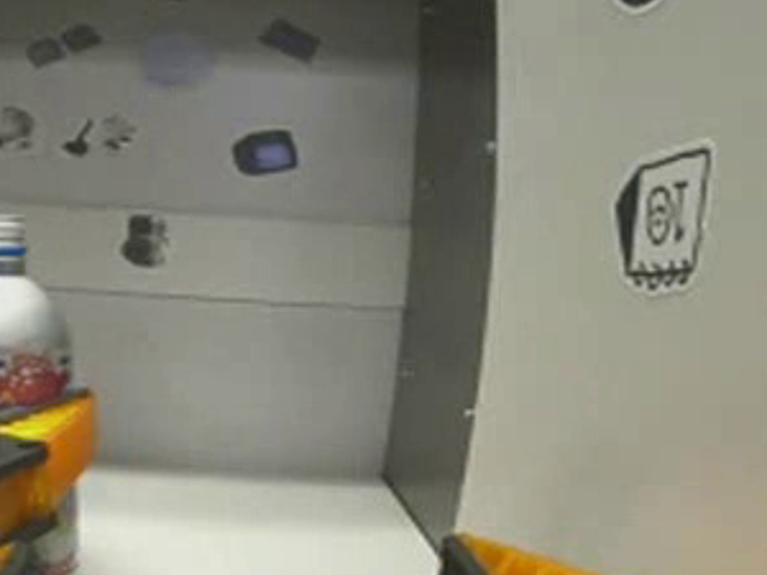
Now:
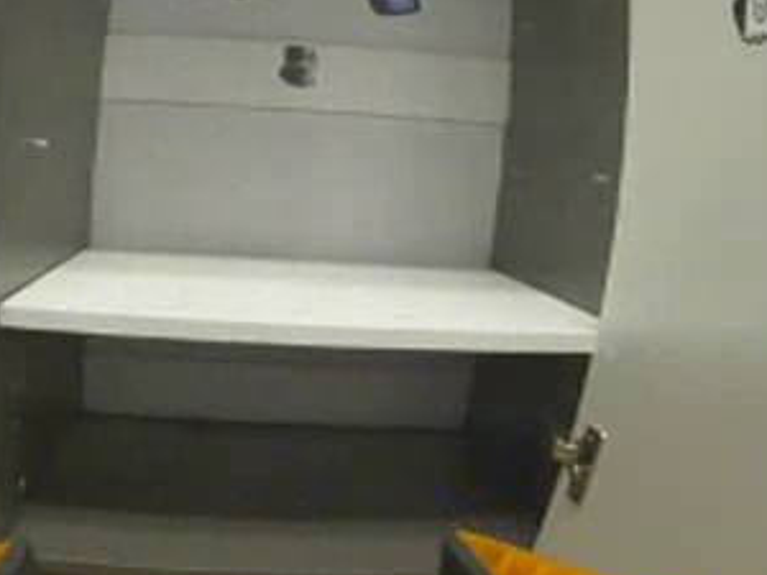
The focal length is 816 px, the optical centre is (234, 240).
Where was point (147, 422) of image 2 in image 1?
out of view
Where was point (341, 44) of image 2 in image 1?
[197, 212]
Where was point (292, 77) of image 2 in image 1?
[137, 255]
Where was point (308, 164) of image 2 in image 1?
[156, 361]
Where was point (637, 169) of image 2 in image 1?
[488, 434]
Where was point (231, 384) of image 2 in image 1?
out of view
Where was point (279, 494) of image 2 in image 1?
out of view
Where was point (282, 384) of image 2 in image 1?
out of view
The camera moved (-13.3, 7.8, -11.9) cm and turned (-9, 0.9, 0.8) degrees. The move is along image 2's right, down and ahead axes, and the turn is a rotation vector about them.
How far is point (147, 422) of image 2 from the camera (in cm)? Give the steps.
Same point in image 1: out of view, so can't triangulate
Depth by eye ≈ 75.1 cm
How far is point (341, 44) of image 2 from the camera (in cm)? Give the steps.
Same point in image 1: (197, 212)
Lens distortion: too large to triangulate
Depth by eye ≈ 70.2 cm
